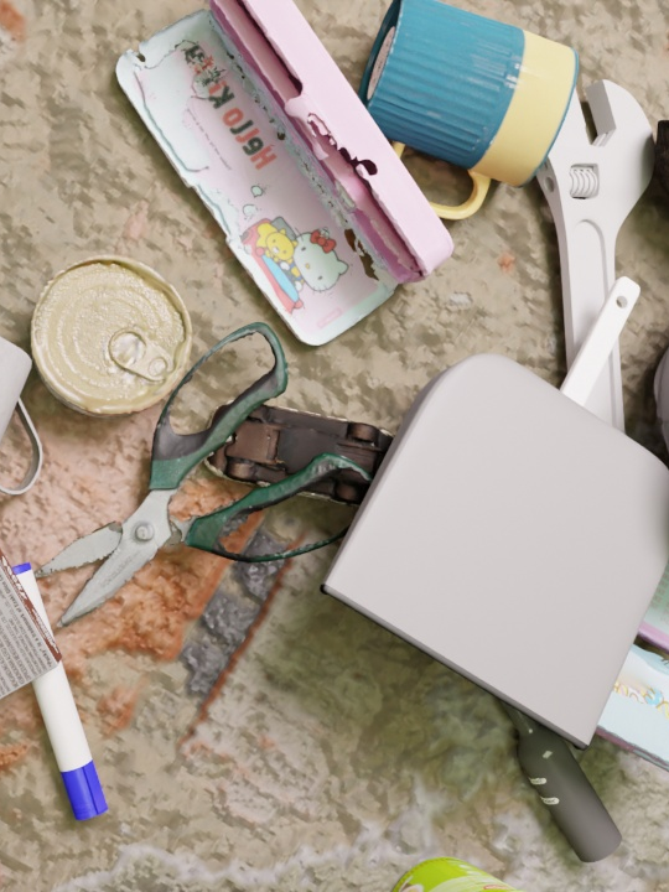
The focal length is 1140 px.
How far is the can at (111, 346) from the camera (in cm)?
62.4
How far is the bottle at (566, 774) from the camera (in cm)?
68.0
